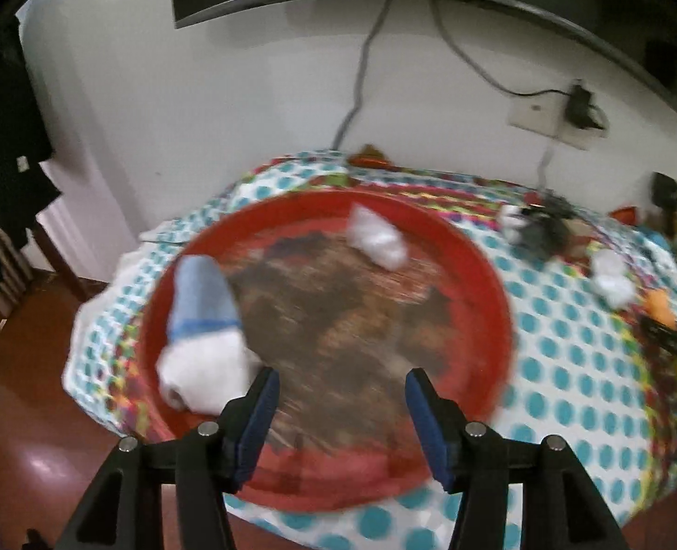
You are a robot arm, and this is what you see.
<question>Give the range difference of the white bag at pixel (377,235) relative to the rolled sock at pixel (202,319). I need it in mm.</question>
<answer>61 mm.</answer>
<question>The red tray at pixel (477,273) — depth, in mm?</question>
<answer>Its depth is about 246 mm.</answer>
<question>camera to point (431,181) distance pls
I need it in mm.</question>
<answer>I'd say 426 mm.</answer>
